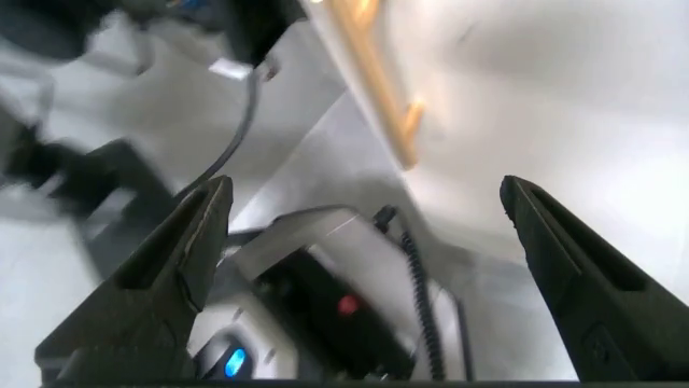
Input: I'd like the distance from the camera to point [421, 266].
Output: ~0.713 m
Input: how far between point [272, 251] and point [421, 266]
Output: ~0.302 m
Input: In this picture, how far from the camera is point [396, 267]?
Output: ~0.700 m
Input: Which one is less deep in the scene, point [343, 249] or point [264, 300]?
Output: point [264, 300]
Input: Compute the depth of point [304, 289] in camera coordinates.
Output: ~0.683 m
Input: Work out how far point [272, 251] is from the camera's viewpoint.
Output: ~0.706 m
